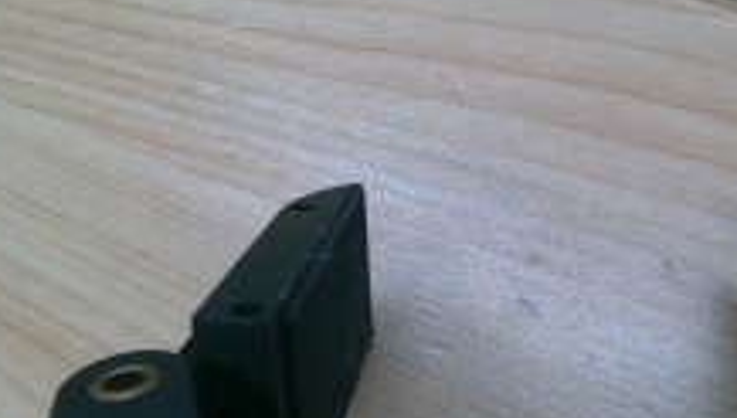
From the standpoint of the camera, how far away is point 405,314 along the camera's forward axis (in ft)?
0.37

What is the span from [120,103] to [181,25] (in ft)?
0.07

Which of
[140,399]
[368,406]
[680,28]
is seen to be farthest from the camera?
[680,28]

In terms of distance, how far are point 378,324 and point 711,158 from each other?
0.202 ft

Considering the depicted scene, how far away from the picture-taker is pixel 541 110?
0.13 meters

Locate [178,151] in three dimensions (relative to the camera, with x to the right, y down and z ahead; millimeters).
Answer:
(-31, -10, 134)

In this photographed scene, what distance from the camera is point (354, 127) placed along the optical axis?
0.430ft

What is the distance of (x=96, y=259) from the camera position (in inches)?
4.96

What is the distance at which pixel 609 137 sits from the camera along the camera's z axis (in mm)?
122

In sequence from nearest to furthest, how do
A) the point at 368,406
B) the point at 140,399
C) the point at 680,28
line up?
1. the point at 140,399
2. the point at 368,406
3. the point at 680,28

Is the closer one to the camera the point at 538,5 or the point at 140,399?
the point at 140,399

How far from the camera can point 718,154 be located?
0.12 m

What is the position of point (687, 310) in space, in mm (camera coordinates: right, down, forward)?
(48, 15, 105)

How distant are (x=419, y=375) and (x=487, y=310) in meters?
0.01

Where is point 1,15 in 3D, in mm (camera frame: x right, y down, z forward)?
(-69, -37, 157)

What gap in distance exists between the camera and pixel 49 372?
117mm

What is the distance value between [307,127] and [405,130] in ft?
0.06

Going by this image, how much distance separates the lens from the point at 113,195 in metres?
0.13

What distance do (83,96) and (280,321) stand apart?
0.300ft

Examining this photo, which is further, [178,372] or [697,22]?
[697,22]

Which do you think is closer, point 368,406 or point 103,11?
point 368,406

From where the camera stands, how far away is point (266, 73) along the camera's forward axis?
0.14 metres
